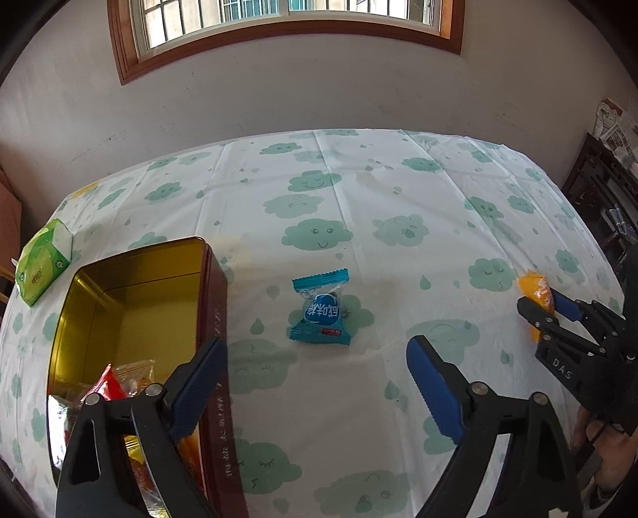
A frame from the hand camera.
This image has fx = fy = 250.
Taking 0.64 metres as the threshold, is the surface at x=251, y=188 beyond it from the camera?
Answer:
No.
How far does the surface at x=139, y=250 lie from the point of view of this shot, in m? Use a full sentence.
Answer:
The z-distance from the camera to the surface at x=139, y=250 is 0.175 metres.
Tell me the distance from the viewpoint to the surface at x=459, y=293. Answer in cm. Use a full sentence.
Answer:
The range from the camera to the surface at x=459, y=293 is 20.0 centimetres.
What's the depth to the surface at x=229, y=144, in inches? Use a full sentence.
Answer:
The camera is separated from the surface at x=229, y=144 by 15.5 inches.
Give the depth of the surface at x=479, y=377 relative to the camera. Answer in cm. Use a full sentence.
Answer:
The distance between the lens and the surface at x=479, y=377 is 15.3 centimetres.
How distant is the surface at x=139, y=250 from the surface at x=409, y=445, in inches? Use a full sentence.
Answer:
Going straight from the surface at x=409, y=445 to the surface at x=139, y=250 covers 10.4 inches.
